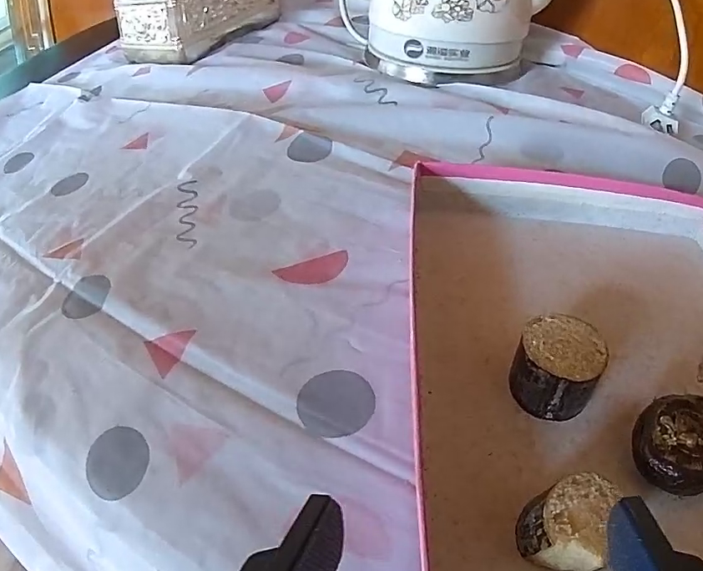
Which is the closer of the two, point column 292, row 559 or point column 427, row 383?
point column 292, row 559
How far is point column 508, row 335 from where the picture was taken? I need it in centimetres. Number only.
21.7
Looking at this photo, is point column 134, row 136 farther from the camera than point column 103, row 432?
yes
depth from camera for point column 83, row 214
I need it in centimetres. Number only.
30.8
